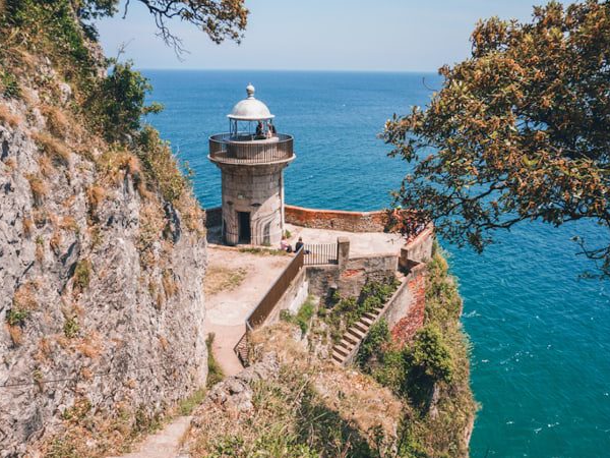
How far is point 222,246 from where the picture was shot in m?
23.2

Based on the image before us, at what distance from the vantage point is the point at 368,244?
2494 cm

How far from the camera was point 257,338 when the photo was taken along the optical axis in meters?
14.8

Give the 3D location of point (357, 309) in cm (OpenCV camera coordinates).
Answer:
(253, 391, 2157)

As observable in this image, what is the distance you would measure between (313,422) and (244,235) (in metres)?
14.7

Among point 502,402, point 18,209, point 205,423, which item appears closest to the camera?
point 18,209

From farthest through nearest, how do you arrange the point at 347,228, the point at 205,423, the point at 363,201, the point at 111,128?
the point at 363,201 → the point at 347,228 → the point at 111,128 → the point at 205,423

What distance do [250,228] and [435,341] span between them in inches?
418

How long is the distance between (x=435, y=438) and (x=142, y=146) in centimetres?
1559

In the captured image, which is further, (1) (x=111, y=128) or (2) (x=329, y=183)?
(2) (x=329, y=183)

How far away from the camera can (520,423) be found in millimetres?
20530

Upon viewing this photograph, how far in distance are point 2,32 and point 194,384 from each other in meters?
9.69

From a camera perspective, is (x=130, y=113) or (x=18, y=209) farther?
(x=130, y=113)

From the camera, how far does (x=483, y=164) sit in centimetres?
827

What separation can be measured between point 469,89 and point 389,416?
11.5 meters

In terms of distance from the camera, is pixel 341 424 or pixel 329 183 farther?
pixel 329 183

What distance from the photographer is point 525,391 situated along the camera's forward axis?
73.4 ft

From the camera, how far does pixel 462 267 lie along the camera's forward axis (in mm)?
34803

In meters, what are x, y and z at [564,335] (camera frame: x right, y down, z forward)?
(15.29, 6.26, 26.36)

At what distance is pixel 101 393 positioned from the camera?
8.41 m

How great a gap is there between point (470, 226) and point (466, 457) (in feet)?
42.2

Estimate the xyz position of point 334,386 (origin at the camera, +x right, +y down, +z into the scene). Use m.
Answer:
(0.97, 5.11, 14.50)

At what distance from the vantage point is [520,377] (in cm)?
2329
